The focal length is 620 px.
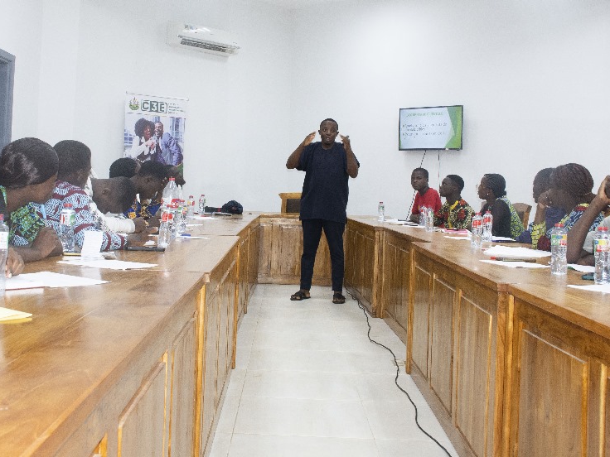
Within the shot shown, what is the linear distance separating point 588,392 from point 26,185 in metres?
1.90

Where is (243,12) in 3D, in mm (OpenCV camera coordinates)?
(-736, -2577, 7300)

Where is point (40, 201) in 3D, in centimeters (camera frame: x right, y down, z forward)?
(-101, -10, 232)

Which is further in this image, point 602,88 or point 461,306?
point 602,88

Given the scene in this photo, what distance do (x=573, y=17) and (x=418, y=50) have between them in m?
1.66

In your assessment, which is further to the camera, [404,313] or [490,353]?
[404,313]

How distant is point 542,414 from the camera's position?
5.48 ft

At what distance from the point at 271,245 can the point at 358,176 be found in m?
1.82

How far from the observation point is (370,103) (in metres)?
7.37

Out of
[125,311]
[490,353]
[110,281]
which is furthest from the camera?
[490,353]

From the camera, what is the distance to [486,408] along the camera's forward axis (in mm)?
2004

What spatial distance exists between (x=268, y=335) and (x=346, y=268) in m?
2.02

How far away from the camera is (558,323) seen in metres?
1.60

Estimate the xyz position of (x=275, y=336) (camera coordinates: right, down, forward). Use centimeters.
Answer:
(-20, 71, 406)

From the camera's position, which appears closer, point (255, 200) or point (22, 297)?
point (22, 297)

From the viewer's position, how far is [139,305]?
50.0 inches

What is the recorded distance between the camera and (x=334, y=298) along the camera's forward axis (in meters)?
5.27

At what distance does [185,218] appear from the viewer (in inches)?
158

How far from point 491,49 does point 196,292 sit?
586 centimetres

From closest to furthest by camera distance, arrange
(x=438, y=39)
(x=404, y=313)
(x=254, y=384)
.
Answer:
1. (x=254, y=384)
2. (x=404, y=313)
3. (x=438, y=39)

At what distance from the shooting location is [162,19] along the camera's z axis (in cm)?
671

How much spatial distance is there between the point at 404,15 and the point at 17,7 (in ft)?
13.8

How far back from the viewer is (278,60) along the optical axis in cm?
758
